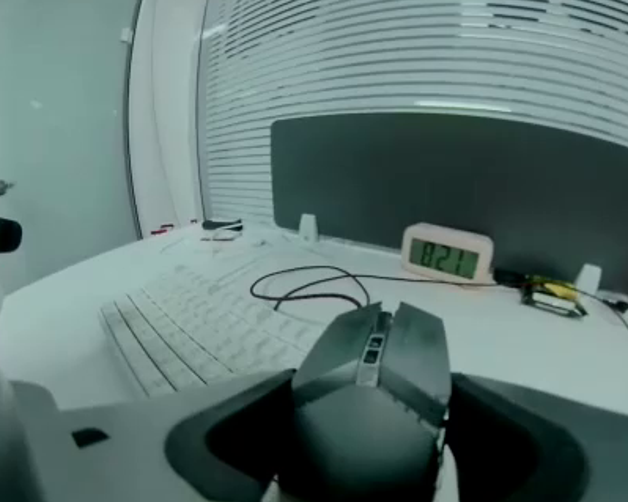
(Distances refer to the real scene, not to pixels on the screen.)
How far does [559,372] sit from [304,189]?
500mm

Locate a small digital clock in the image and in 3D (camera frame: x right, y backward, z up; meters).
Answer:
(444, 257), at (0.190, -0.312, -0.009)

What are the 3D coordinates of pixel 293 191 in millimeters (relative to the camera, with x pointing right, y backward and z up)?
(-46, -508, 127)

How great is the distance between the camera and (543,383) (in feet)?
0.43

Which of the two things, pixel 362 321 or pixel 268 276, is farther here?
pixel 268 276

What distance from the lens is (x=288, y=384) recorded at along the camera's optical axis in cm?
8.1

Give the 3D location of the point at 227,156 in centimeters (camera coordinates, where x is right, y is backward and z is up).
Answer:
(-26.3, -68.7, 27.6)

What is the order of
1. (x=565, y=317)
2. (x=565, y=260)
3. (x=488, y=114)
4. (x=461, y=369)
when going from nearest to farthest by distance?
(x=461, y=369) → (x=565, y=317) → (x=565, y=260) → (x=488, y=114)

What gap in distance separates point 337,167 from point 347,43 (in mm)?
278

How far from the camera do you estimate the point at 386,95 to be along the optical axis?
392 millimetres

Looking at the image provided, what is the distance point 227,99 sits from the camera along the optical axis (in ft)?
2.07

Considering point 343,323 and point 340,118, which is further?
point 340,118

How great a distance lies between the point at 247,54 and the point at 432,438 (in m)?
0.81

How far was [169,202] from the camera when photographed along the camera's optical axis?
1718mm

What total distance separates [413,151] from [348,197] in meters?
0.14

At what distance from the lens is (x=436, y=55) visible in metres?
0.32

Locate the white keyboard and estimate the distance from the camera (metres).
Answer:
[180,317], 0.248 metres

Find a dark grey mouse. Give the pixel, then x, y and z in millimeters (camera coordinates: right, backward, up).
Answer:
(372, 403), at (17, -67, -50)

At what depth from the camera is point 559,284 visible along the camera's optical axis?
230 mm

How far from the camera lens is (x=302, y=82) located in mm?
484
